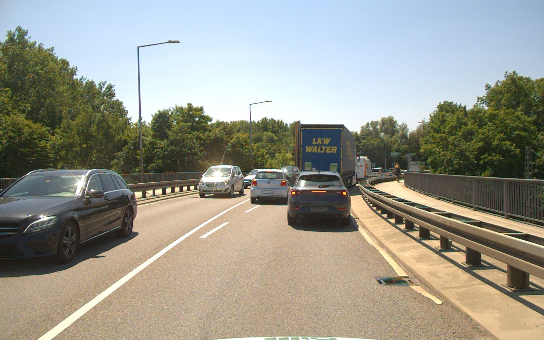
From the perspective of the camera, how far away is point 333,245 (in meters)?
9.37

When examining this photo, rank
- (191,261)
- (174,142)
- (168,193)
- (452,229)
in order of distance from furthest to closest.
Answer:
1. (174,142)
2. (168,193)
3. (191,261)
4. (452,229)

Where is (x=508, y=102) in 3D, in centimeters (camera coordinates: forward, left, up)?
(7573, -3834, 1017)

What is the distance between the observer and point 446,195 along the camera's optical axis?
1763 cm

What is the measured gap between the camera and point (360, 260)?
7.89m

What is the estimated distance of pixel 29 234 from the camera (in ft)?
23.2

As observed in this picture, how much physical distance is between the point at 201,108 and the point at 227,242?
47.3 metres

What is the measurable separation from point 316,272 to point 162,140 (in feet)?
161

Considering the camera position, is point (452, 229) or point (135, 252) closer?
point (452, 229)

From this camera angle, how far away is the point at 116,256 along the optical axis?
317 inches

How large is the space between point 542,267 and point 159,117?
51.1 m

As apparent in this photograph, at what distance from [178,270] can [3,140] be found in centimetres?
5811

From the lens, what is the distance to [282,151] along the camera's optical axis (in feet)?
215

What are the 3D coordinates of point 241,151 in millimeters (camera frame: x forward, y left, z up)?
(52769, 4043, 1717)

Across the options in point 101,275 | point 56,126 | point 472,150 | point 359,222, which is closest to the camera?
point 101,275

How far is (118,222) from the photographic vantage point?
943cm

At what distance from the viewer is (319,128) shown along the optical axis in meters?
27.4

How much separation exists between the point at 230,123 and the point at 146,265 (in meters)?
50.7

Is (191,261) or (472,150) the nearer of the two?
(191,261)

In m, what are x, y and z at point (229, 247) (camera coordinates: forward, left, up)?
(9.07, 0.92, -1.52)

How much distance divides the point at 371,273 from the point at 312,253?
1618 millimetres

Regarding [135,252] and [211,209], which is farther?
[211,209]

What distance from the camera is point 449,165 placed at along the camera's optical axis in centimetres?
5907
